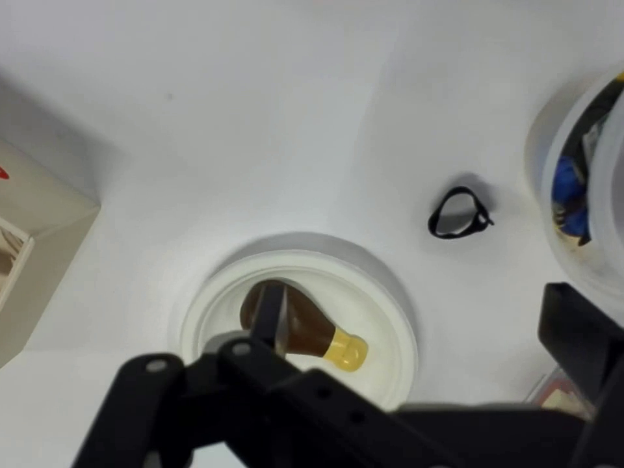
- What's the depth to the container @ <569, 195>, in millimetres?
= 207
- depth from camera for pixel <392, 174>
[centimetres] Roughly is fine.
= 27
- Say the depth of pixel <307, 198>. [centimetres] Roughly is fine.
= 28
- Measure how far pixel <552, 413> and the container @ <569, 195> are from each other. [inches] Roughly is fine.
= 6
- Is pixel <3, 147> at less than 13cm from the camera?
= No.
